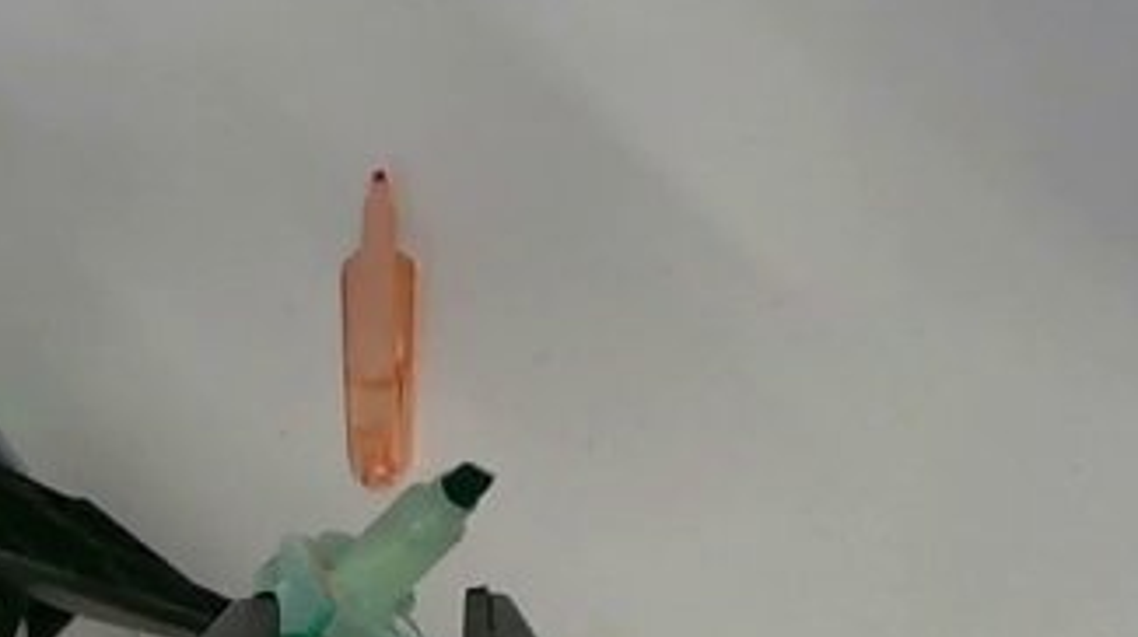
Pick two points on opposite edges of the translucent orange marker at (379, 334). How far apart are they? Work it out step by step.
True span ≈ 11.6 cm
Edge pixels: (379, 173), (379, 484)
Span in the image = 484 - 173 = 311 px
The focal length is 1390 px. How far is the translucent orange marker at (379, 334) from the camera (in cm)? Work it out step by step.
Depth = focal length × true span / span in the image = 1390 × 11.6 / 311 = 51.8 cm
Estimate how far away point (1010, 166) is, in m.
0.414
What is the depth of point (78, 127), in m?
0.588
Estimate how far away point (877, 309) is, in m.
0.427
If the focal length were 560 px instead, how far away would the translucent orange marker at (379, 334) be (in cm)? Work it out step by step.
Depth = focal length × true span / span in the image = 560 × 11.6 / 311 = 20.9 cm
